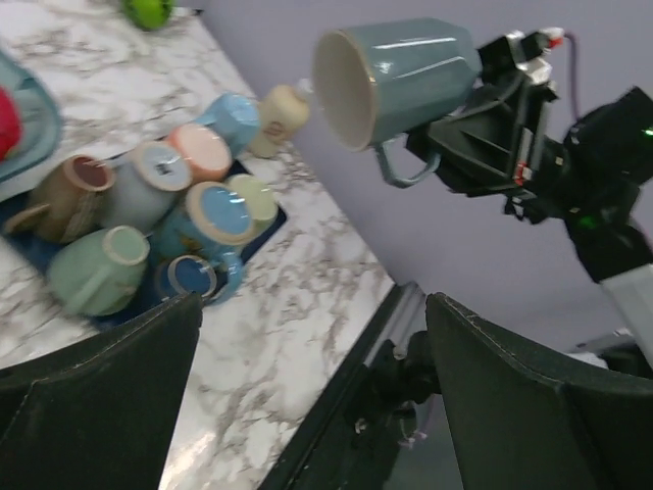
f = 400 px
<question>If the wrist turned the camera toward the tray at (37, 250), would it be turning left or right?</question>
<answer>left</answer>
<question>To slide the sky-blue mug at (209, 224) toward the pale green mug at (96, 275), which way do I push it, right or left, from the camera's view?</question>
<answer>left</answer>
<question>Sliding the sky-blue mug at (209, 224) straight sideways in the image until it meets the pale green mug at (96, 275), which direction would it travel: left or right?</question>
<answer>left</answer>
